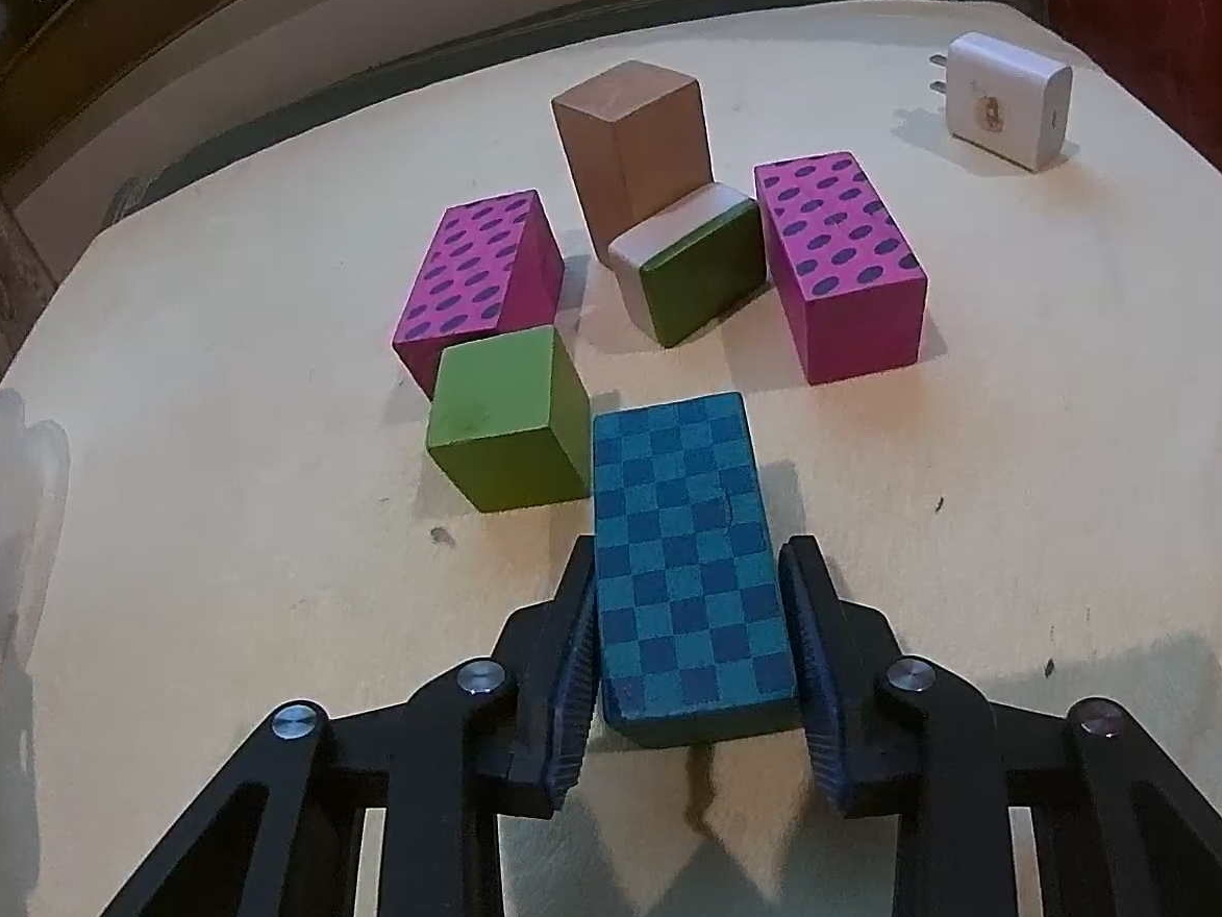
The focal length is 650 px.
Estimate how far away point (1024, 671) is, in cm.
10.4
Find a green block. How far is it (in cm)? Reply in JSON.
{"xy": [509, 421], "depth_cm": 12.8}
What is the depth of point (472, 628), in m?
0.128
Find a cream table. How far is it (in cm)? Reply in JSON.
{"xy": [1116, 436], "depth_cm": 13.3}
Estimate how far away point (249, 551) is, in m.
0.148
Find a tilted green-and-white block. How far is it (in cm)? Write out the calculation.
Position in the image: (692, 264)
Edges: (664, 210), (726, 314)
Span in pixels = √((726 − 664)² + (314 − 210)²) = 121 px
Actual span ≈ 3.3 cm
Distance = focal length × actual span ÷ span in pixels = 650 × 3.3 ÷ 121 = 17.7 cm
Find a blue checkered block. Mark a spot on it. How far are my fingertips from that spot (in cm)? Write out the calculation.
Where the fingertips would meet: at (709, 568), depth ≈ 12.9 cm
Blue checkered block: at (689, 561), depth ≈ 10.3 cm
Ahead = object depth − fingertip depth = 10.3 − 12.9 = -2.6 cm
Right of the fingertips ≈ -0.4 cm
Down from the fingertips ≈ -0.9 cm
Total distance = √(ahead² + right² + down²) = √((-2.6)² + (-0.4)² + (-0.9)²) = 2.8 cm
